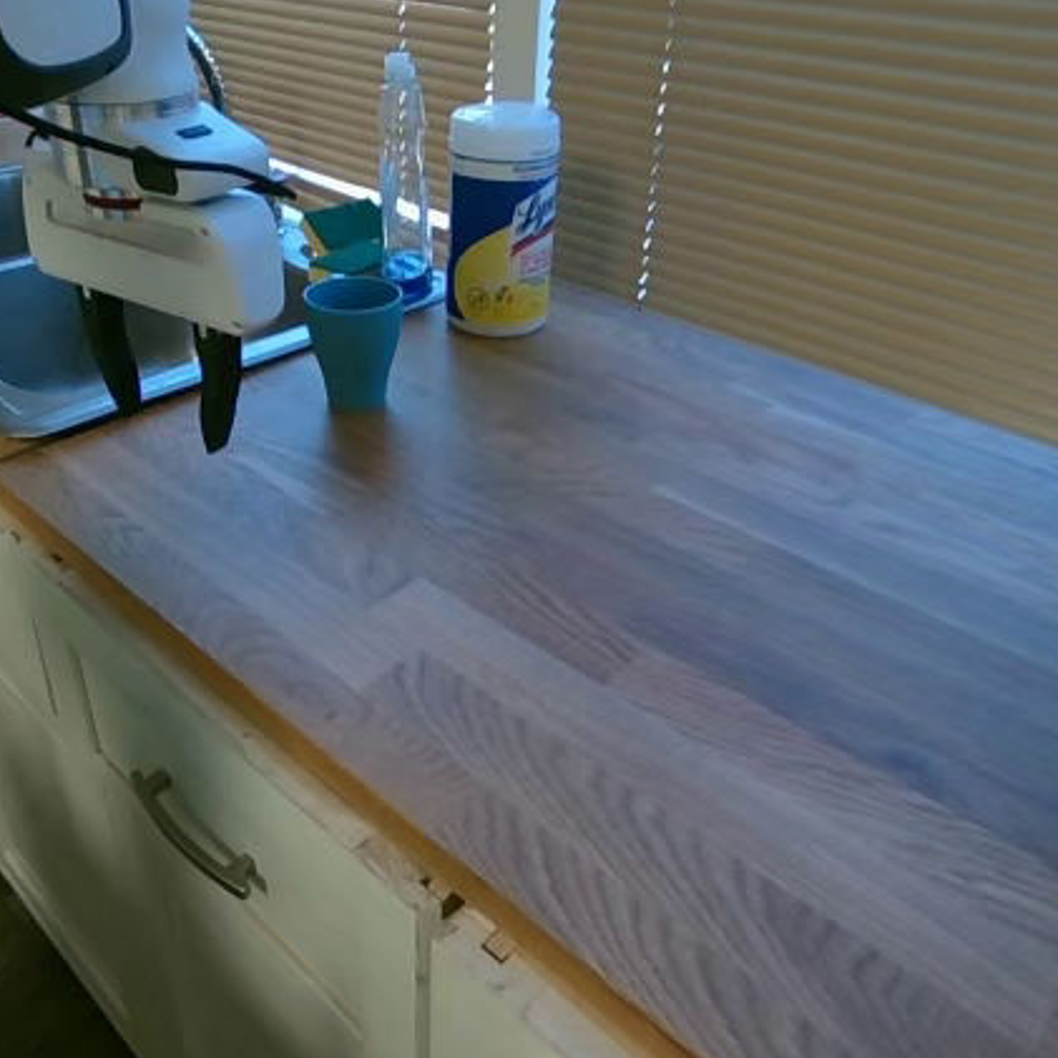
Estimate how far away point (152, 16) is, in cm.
51.3
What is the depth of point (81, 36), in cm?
46.3
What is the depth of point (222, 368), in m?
0.614
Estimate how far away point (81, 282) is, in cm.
64.8
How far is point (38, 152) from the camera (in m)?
0.627
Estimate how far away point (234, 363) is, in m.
0.622
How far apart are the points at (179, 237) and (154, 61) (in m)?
0.093
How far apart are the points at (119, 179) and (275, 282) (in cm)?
10.0
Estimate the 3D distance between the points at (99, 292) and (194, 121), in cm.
14.5
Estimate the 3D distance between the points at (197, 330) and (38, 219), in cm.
13.8
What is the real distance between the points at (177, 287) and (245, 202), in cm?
7.0
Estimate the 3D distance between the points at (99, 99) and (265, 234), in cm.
11.4
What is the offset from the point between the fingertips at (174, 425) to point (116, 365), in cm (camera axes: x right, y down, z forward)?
-3.8, -4.1, -0.6
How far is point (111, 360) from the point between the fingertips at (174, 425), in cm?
6.0
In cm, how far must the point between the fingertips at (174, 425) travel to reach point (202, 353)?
8.9
